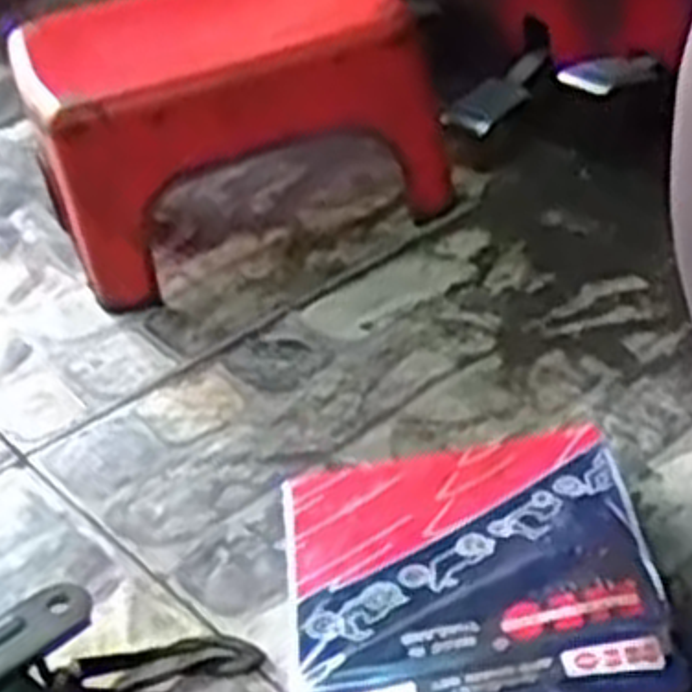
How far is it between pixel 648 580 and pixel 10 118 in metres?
0.75

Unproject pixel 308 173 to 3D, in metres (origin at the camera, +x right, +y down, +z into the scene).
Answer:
(-0.026, -0.121, 0.997)

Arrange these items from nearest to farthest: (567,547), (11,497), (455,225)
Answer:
(567,547)
(11,497)
(455,225)

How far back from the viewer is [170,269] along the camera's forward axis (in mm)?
899

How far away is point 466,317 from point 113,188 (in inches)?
8.58

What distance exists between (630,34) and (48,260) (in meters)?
0.41

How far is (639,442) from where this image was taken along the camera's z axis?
27.69 inches

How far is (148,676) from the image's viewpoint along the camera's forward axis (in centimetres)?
62.3

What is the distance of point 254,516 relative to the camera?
706mm

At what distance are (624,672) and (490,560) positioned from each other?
101 millimetres

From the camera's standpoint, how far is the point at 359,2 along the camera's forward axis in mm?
945

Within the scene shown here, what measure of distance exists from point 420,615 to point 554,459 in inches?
4.80

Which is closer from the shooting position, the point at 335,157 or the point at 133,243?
the point at 133,243

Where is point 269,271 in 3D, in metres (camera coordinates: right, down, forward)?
(-0.048, -0.047, 0.896)

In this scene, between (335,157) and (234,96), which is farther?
(335,157)

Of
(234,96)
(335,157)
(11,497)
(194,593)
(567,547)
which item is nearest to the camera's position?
(567,547)

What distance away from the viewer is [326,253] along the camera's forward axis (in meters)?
0.91

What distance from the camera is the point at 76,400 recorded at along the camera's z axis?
0.85 metres

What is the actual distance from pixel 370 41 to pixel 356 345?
0.613 feet

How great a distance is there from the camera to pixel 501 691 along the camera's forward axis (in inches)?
20.62

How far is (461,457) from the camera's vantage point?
683 mm

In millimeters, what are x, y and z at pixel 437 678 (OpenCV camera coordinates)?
(36, 134, 541)
